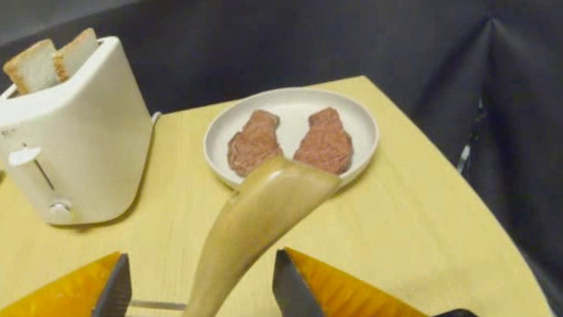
Q1. Distance to point (439, 21) exceeds distance to point (15, 61) by how much?
A1. about 32.4 cm

